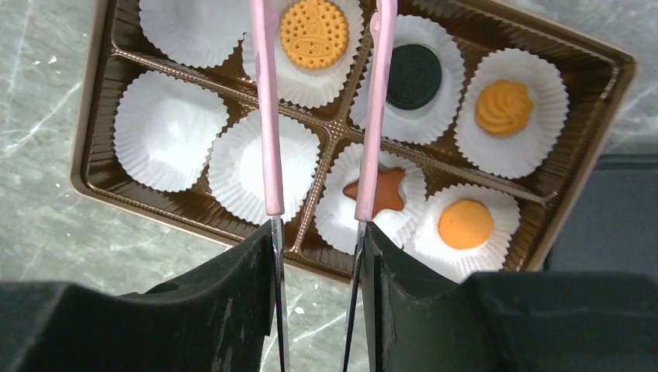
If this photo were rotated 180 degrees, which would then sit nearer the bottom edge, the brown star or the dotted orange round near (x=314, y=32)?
The dotted orange round
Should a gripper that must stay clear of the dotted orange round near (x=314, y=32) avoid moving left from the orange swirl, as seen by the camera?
Yes
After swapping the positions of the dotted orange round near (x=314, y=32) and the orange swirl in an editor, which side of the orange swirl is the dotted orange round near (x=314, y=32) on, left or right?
Right
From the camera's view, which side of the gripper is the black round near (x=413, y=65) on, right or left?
Right
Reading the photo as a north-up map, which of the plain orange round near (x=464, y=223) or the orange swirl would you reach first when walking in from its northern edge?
The orange swirl
